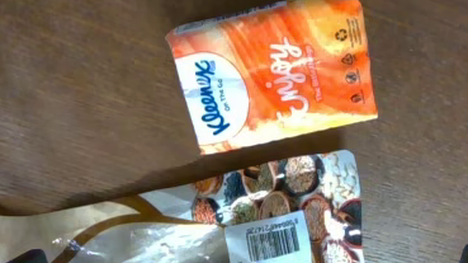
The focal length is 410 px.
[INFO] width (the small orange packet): 5.1 centimetres
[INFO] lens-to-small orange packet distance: 15.7 centimetres
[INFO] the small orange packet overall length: 7.2 centimetres
